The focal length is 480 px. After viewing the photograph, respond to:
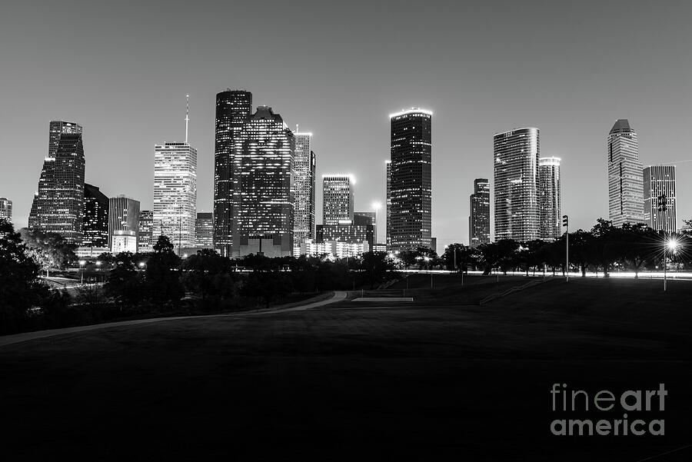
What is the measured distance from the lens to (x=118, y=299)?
224ft

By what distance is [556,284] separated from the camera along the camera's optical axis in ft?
226

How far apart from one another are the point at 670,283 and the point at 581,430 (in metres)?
53.1

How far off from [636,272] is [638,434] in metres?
74.4

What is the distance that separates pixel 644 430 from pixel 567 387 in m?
4.17

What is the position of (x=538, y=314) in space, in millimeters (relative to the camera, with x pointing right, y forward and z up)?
(18324, 45656, -7900)

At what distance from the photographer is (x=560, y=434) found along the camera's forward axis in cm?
1075

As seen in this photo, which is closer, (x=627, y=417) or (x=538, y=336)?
(x=627, y=417)

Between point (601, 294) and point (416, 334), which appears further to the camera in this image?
point (601, 294)

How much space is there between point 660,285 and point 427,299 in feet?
109

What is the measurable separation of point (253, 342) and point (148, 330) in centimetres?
899

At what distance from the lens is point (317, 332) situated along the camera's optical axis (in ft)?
98.8

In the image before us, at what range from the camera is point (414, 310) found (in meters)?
50.9

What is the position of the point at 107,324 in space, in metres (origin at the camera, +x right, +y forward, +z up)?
(-17.27, 34.72, -6.73)

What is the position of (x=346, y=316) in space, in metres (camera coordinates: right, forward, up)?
(0.03, 43.44, -7.72)

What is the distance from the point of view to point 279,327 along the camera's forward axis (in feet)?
109

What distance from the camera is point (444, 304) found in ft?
206

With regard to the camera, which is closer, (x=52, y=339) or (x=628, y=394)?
(x=628, y=394)

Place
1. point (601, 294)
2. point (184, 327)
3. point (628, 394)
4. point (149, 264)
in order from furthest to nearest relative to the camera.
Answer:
point (149, 264)
point (601, 294)
point (184, 327)
point (628, 394)

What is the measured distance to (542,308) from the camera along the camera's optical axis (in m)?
51.3

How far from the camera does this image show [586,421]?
38.6 ft

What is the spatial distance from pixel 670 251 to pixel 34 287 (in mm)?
87672

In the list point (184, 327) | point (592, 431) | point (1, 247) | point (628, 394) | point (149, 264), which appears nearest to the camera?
point (592, 431)
